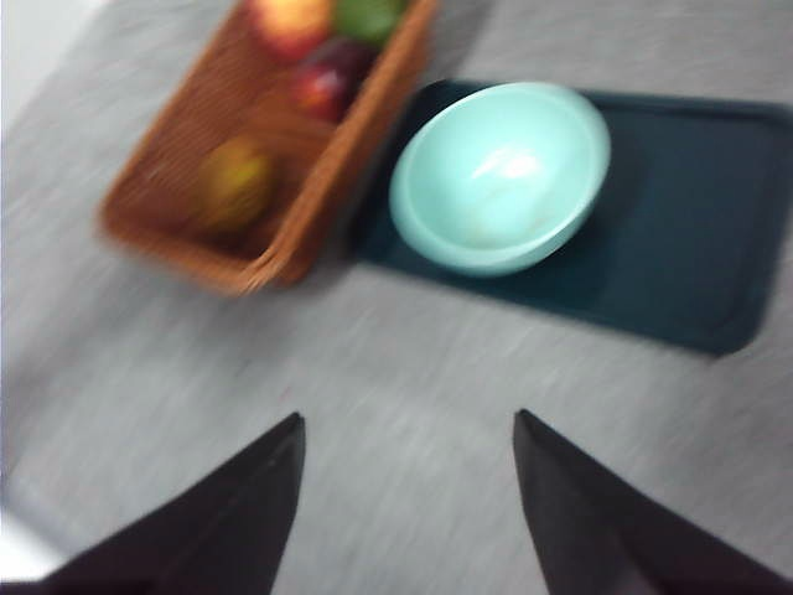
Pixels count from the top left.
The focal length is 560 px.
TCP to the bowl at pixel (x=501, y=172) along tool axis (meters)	0.282
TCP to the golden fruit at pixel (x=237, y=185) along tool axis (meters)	0.323
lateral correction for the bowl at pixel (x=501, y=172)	right
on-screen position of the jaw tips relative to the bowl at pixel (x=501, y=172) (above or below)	below
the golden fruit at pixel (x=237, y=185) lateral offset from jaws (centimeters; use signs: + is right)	-12.9
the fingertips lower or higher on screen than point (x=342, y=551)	higher
